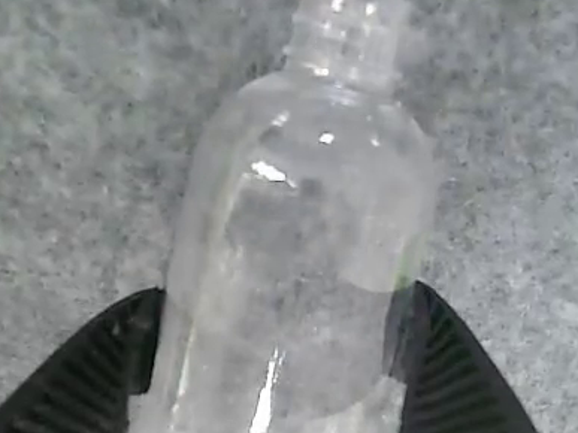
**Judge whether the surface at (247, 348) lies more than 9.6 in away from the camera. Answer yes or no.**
no

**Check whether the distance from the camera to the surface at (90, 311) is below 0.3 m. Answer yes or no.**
yes

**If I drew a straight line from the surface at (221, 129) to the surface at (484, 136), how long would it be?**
It comes to 55 mm.

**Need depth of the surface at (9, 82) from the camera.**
Roughly 116 mm from the viewpoint.

